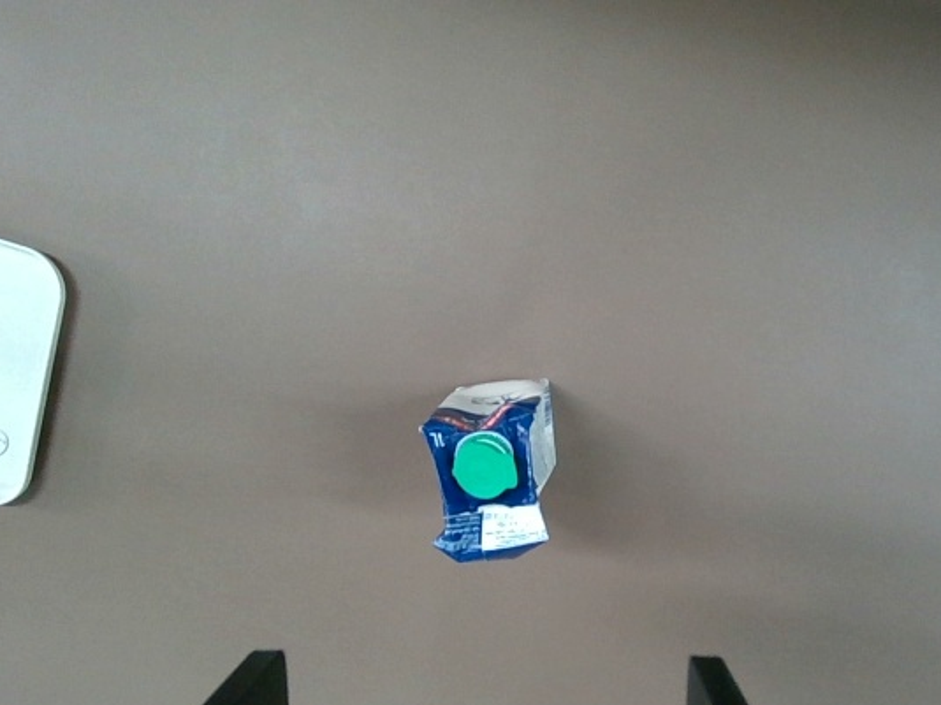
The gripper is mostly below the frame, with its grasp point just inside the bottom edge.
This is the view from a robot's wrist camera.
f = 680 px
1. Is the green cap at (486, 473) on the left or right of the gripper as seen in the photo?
left
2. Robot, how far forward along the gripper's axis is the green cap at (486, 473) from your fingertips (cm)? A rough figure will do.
19
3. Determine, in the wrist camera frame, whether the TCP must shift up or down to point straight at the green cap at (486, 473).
up
